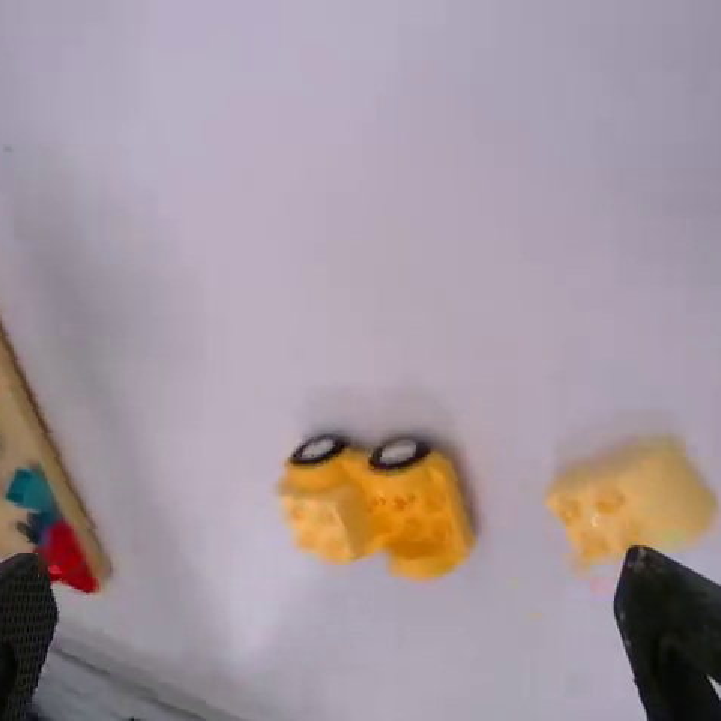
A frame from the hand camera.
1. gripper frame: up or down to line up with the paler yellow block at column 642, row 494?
Down.
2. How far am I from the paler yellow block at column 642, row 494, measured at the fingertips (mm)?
151 mm.
